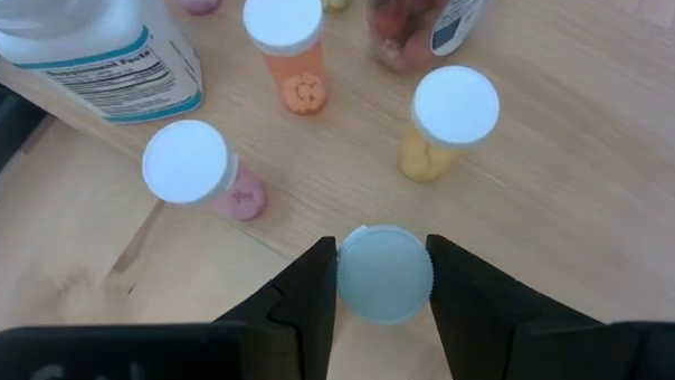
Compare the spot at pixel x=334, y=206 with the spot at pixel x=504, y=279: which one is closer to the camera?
The spot at pixel x=504, y=279 is in front.
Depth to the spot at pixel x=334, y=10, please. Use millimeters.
I'd estimate 187 millimeters.
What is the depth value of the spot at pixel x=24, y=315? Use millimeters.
It's 206 millimeters away.
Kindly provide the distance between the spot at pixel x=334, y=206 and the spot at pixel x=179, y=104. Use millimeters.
It's about 86 millimeters.
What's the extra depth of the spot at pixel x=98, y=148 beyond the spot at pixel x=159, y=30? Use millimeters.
The spot at pixel x=98, y=148 is farther by 87 millimeters.
